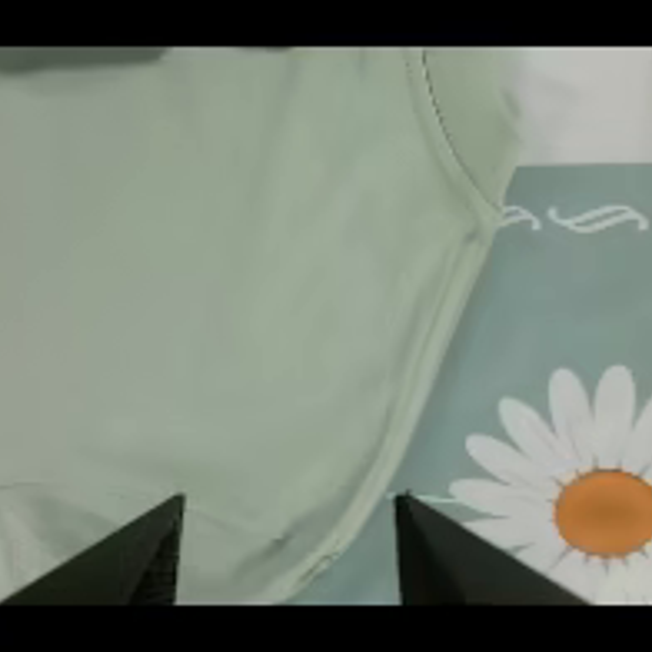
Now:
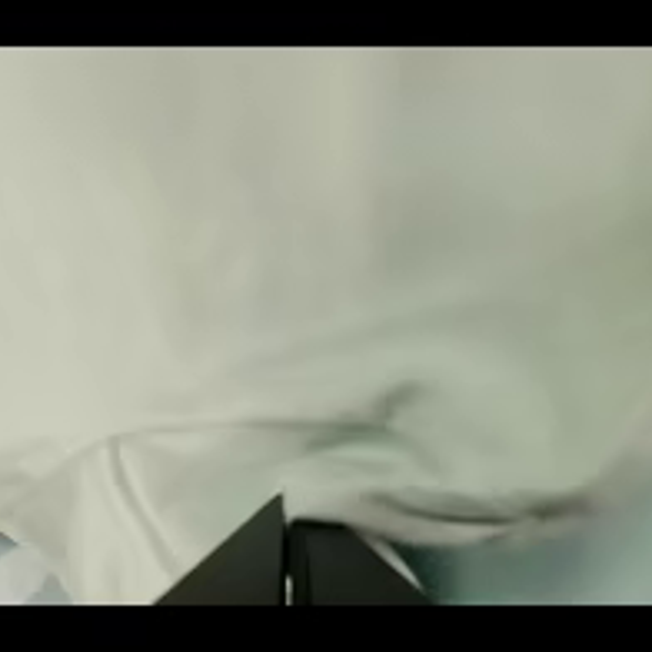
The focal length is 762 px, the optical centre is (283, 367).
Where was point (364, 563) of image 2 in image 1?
on the gripper
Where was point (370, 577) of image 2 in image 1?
on the gripper
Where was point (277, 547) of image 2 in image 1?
on the gripper
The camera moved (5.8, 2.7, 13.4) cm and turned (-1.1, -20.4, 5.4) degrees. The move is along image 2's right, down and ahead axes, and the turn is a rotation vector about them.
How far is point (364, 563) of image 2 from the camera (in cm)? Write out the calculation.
Match in image 1: it moves with the camera, so can't triangulate
Estimated depth ~ 14.9 cm
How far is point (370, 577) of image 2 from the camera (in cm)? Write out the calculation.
Match in image 1: it moves with the camera, so can't triangulate
Estimated depth ~ 14.2 cm
